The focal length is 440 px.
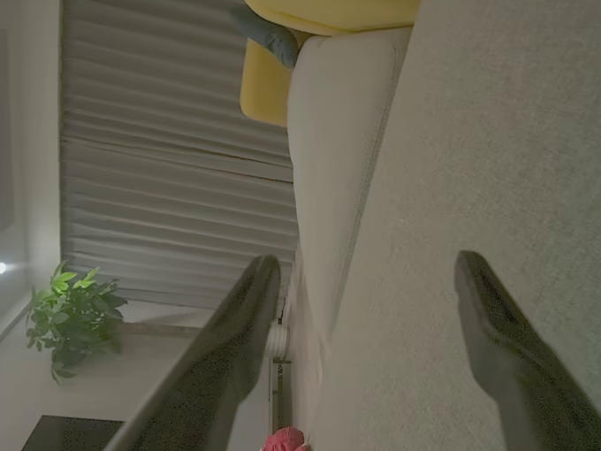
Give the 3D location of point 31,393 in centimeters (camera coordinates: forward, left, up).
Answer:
(326.3, 187.4, -117.7)

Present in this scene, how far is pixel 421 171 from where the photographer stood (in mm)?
280

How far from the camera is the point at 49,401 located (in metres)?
3.223

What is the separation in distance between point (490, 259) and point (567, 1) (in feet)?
0.368

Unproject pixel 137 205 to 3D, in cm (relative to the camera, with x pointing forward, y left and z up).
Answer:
(410.9, 143.3, 17.5)

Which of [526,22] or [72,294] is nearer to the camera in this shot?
[526,22]

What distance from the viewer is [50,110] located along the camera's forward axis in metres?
3.761

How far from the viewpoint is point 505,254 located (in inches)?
7.00

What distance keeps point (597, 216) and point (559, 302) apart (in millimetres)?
34

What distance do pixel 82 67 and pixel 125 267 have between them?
1.767 m

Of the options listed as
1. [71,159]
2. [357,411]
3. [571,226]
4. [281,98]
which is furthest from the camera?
[71,159]

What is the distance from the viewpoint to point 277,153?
3.981m

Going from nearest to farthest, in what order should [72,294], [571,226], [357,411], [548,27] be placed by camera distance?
[571,226] < [548,27] < [357,411] < [72,294]

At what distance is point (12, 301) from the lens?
420.5 centimetres

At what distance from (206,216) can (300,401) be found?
6.726 feet

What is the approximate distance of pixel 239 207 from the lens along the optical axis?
163.14 inches

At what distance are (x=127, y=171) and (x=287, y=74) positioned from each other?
1937 millimetres

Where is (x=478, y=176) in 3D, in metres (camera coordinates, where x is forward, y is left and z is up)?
(0.208, -0.089, 0.025)

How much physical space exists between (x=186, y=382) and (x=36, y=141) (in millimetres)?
4390

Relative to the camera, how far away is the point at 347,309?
0.435 meters

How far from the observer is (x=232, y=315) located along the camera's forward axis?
0.285 ft

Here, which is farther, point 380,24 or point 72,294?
point 72,294
